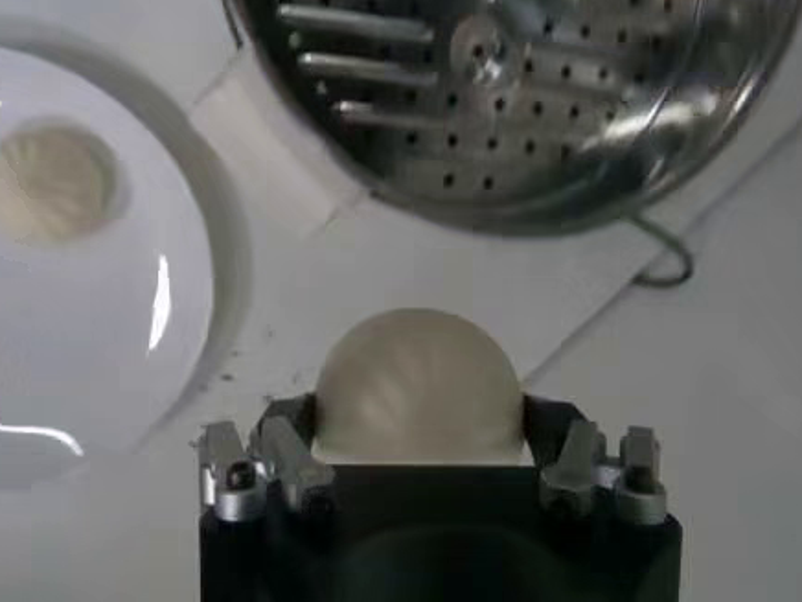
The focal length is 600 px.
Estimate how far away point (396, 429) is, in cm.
22.4
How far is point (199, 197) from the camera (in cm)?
46.3
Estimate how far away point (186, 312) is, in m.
0.46
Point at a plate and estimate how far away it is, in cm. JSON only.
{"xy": [83, 315], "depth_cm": 45.6}
